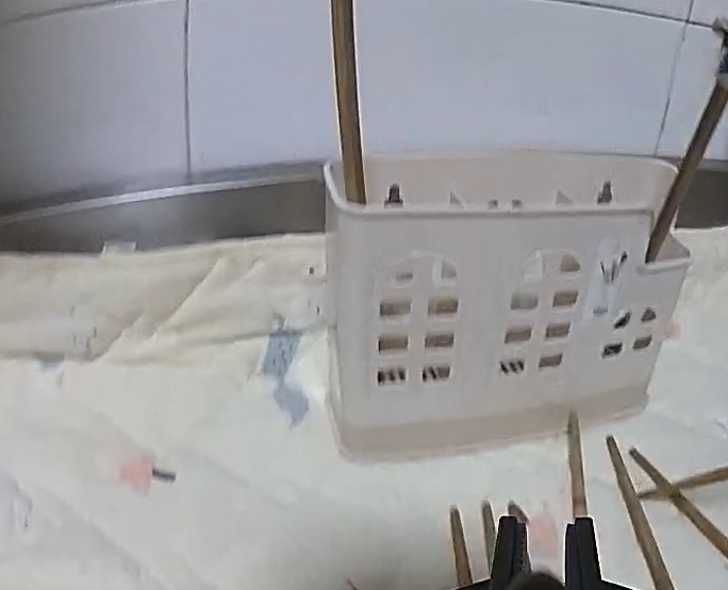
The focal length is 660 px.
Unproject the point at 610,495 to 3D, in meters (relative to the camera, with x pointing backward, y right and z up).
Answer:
(-0.313, 0.126, -0.105)

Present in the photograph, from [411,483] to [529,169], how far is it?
0.176 meters

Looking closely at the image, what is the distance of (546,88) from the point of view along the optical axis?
0.411 m

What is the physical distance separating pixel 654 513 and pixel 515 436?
0.088 metres

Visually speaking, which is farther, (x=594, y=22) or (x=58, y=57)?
(x=594, y=22)

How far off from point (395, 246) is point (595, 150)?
0.239 metres

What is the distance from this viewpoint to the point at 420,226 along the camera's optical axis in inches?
10.78

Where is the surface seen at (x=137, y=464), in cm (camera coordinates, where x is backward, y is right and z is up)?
(-33.3, -12.6, -8.5)

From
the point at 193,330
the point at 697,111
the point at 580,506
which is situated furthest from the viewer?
the point at 697,111

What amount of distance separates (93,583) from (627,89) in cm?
44.5

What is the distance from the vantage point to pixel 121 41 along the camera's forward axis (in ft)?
1.113

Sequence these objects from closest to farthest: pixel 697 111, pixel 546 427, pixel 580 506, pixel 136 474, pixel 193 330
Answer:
pixel 580 506
pixel 136 474
pixel 546 427
pixel 193 330
pixel 697 111

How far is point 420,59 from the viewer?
1.265 feet

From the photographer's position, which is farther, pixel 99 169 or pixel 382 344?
pixel 99 169

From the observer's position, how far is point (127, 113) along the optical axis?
0.361 metres

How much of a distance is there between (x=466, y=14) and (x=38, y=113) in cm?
26.2

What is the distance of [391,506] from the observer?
1.030 ft

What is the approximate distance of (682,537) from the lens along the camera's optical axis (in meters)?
0.285

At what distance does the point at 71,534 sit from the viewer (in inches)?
11.48

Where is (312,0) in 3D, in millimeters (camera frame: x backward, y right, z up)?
(-353, -38, 168)

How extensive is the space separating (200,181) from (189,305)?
71 mm

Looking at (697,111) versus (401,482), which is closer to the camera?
(401,482)

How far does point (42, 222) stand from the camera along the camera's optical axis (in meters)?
0.349
